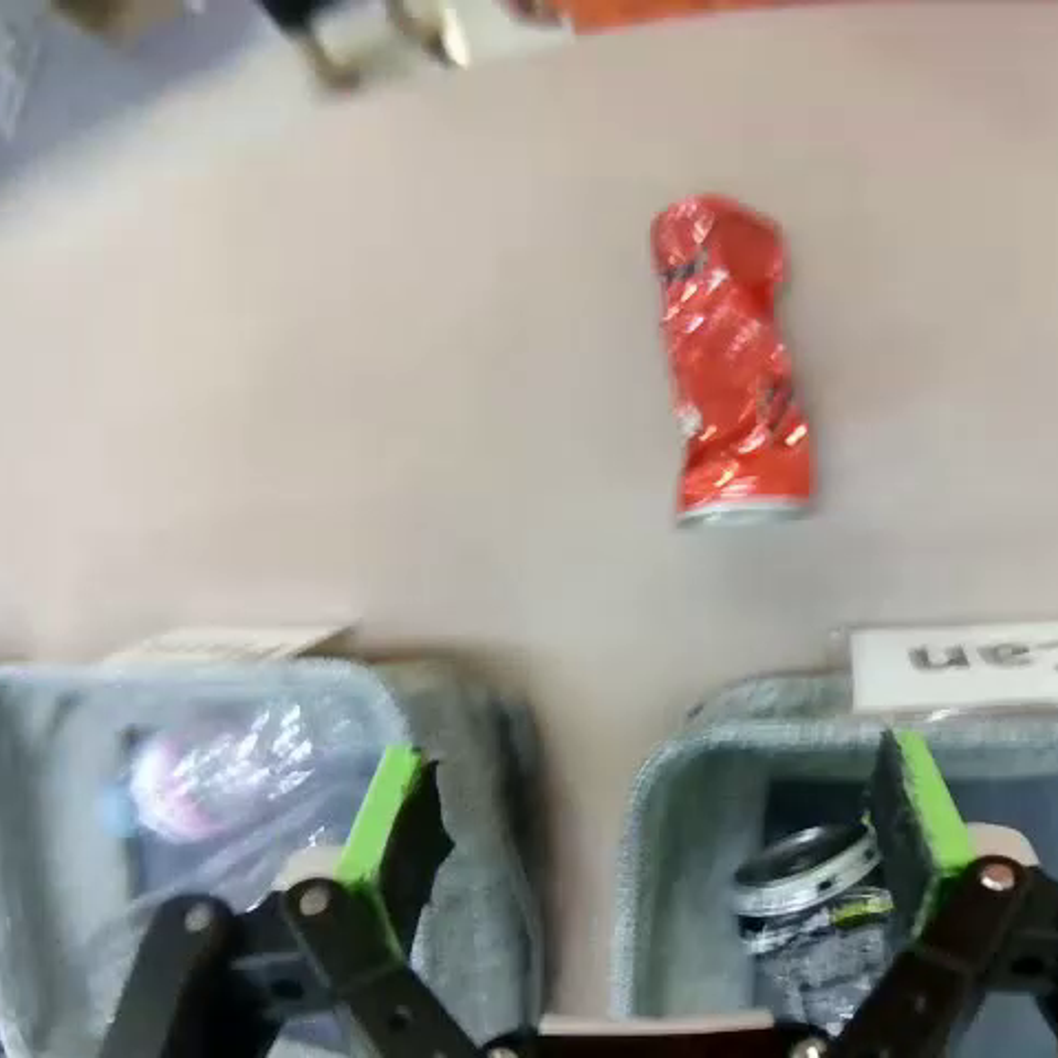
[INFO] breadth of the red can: 4.5 centimetres
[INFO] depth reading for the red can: 28.2 centimetres
